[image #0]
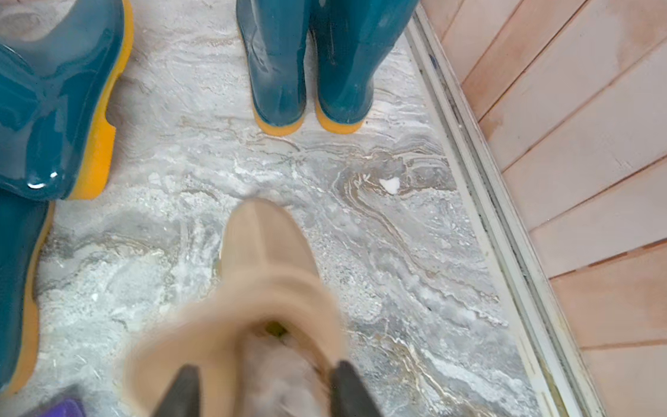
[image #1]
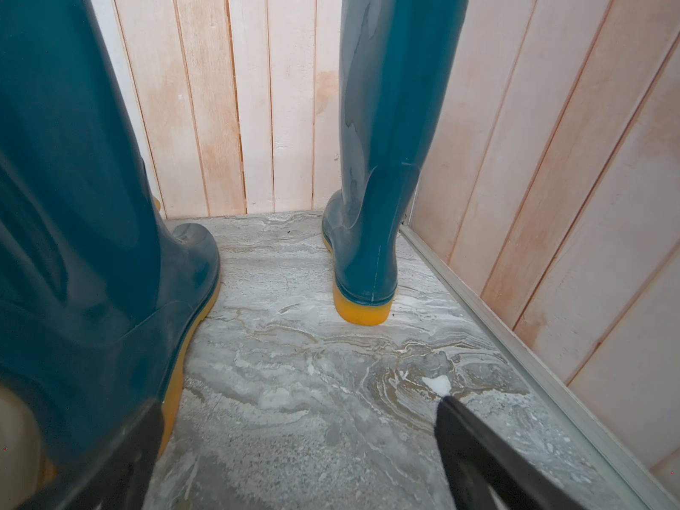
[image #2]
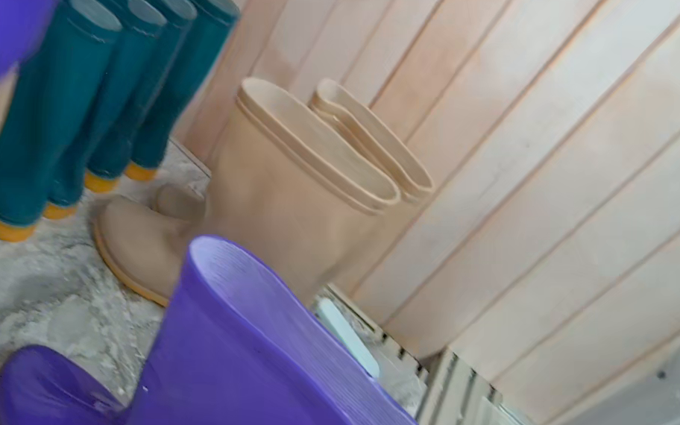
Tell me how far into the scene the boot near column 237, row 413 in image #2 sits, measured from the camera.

about 10.9 in

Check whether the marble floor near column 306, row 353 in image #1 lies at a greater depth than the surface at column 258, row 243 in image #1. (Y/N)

N

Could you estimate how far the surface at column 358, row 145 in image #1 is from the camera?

about 8.4 in

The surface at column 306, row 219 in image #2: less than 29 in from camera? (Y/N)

Y

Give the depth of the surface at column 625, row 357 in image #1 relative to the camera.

about 10.6 in

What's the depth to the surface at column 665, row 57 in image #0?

about 12.9 in

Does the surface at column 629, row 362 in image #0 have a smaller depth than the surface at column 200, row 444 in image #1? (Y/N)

N

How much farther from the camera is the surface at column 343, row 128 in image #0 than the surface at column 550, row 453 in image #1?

8.8 in

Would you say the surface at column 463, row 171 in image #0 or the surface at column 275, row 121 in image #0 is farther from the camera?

the surface at column 463, row 171 in image #0

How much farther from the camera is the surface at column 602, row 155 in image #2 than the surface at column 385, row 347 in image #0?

10.5 in

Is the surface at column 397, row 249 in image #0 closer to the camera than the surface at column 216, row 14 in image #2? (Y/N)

Y

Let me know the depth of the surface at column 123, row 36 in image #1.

about 13.3 in

